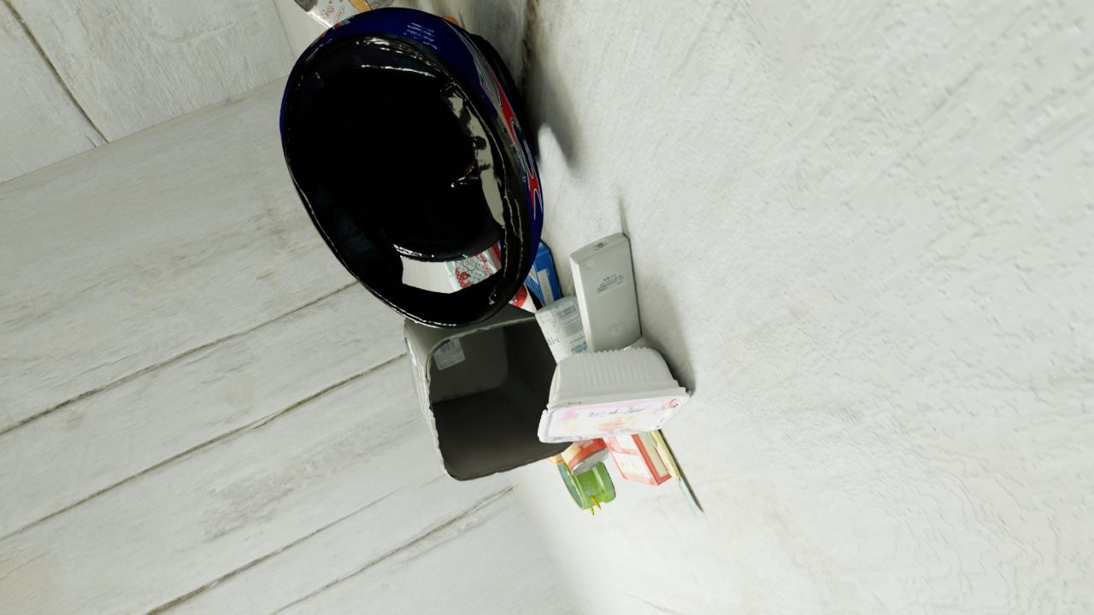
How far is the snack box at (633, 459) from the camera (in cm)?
97.9
